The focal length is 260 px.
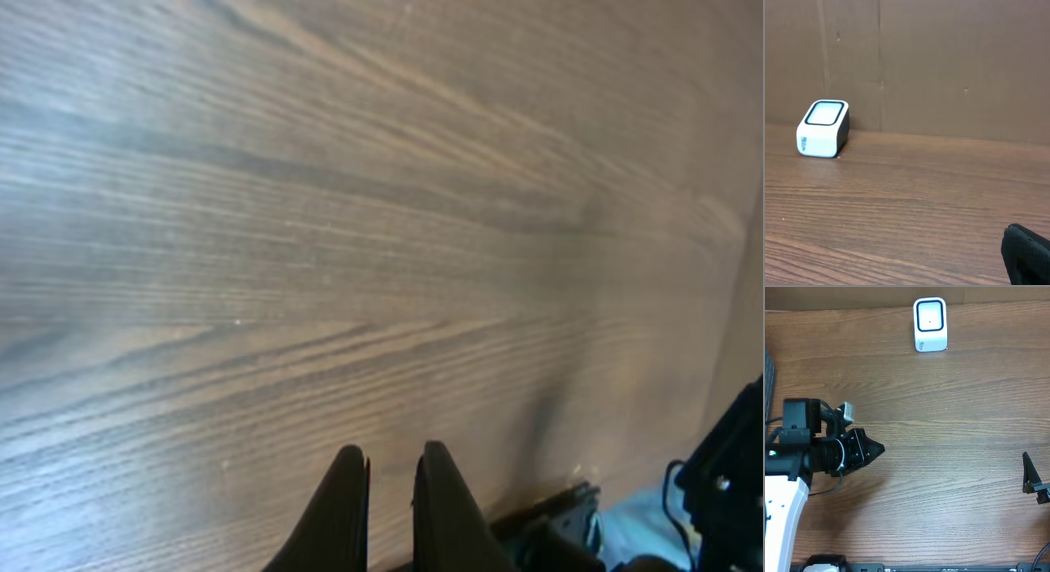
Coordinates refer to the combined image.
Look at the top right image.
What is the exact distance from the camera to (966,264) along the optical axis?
304 mm

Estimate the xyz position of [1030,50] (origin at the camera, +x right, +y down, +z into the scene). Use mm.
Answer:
(241, -183, 532)

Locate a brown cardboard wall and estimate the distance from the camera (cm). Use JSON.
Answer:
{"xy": [946, 55], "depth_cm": 55.9}

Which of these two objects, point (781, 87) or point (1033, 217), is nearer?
point (1033, 217)

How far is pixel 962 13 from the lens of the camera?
522 mm

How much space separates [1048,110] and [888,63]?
0.358 metres

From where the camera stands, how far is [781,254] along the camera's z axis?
0.301 m

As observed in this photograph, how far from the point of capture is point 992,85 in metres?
0.572

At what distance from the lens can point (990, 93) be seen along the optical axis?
0.579m

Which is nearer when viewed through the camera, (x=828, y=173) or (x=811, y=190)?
(x=811, y=190)

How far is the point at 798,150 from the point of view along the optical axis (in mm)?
546

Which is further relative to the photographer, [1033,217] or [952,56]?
[952,56]

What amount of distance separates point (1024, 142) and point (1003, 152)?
0.086 metres

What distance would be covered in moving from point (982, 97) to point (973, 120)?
58mm

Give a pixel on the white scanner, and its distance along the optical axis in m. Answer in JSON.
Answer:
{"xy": [824, 128], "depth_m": 0.508}

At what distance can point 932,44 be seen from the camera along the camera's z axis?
554 mm

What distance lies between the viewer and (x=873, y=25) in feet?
1.820

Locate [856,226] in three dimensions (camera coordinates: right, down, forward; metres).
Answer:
(-0.071, 0.116, 0.349)

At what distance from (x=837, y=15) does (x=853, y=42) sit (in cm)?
6.6
